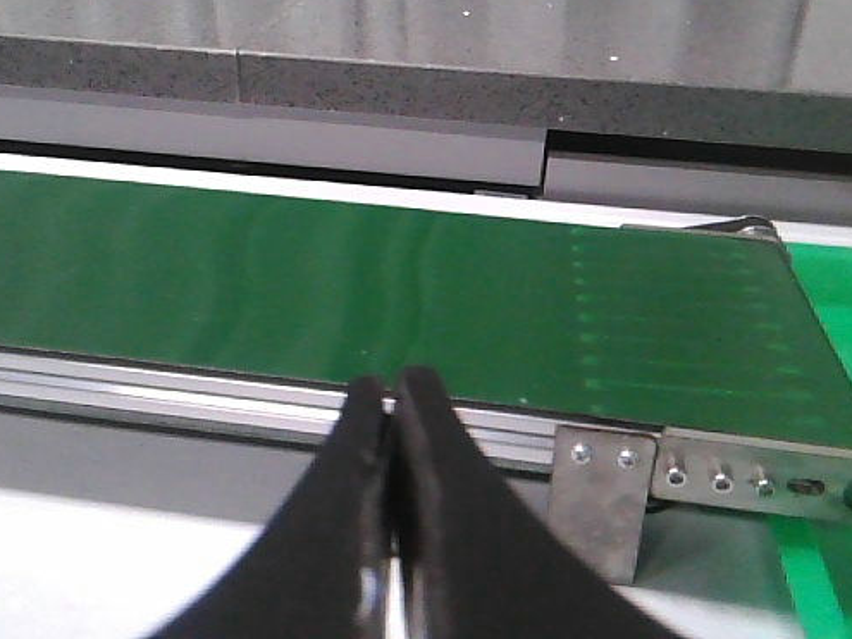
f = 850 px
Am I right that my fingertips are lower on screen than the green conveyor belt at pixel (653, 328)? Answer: yes
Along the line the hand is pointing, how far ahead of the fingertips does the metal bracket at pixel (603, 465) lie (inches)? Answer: about 5.8 in
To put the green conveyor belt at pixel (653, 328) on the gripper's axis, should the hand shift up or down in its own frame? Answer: down
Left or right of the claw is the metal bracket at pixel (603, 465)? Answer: right
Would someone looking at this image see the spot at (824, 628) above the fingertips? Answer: no
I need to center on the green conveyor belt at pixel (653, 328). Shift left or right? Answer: right
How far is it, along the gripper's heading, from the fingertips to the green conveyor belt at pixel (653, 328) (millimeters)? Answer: about 207 mm
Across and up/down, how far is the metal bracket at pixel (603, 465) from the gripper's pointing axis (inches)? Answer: right 2.8 in and down 4.6 in
